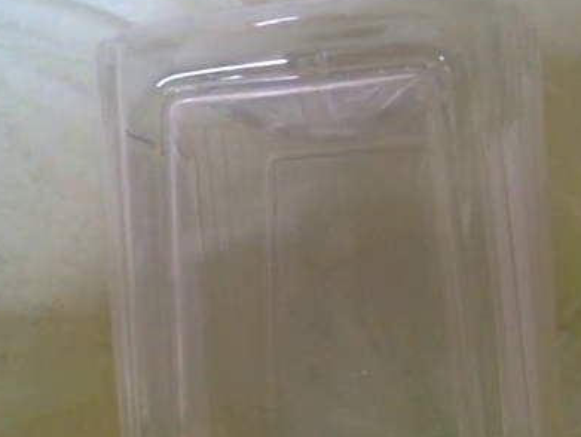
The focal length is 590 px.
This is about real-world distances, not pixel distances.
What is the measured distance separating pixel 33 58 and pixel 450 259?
9.3cm

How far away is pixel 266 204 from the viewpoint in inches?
4.67

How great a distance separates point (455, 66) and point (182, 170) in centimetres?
5.8

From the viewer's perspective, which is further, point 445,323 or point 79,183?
point 79,183

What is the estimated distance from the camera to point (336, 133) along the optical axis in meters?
0.119

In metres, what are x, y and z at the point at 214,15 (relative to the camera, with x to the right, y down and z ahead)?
(-0.015, -0.041, 0.125)

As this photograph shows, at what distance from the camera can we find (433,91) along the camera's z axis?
0.117 m

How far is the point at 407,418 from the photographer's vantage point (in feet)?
0.380

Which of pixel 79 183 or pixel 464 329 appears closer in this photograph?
pixel 464 329

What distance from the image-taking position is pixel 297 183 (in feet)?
0.393

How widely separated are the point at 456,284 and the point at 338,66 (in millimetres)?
50

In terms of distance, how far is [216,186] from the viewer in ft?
0.382

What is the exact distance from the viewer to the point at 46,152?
0.130 metres

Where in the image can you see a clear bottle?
[330,311]

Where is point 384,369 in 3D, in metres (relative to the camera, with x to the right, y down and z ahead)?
(0.019, 0.031, 0.117)

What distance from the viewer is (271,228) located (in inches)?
4.68
